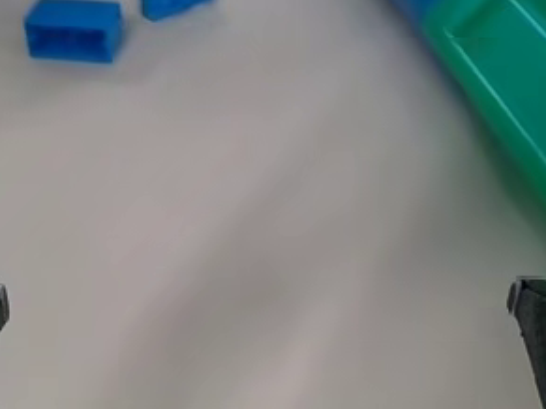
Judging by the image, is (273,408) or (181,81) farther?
(181,81)

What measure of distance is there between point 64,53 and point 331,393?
16.4 centimetres

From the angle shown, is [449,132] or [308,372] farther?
[449,132]

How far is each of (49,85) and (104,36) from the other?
0.03 m

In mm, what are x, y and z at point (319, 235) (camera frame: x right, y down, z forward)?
(13, 9, 214)

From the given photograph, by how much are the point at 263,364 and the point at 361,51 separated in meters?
0.14

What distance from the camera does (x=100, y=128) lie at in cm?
24.8

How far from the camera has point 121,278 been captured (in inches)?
7.93

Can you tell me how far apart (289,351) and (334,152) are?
78 mm

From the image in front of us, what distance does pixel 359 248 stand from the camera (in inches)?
8.28

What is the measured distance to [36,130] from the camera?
24.6 centimetres

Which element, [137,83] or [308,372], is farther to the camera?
[137,83]

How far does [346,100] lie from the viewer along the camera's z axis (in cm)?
26.1

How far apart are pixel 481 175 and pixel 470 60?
34 millimetres

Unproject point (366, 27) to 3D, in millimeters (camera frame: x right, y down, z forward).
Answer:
(36, -69, 295)

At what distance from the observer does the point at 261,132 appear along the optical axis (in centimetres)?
24.9

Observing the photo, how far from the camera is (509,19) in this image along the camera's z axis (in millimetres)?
218

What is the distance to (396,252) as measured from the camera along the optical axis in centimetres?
20.9

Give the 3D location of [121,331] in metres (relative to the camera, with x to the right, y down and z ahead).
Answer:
(-0.039, 0.033, 0.189)

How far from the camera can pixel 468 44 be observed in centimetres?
22.8
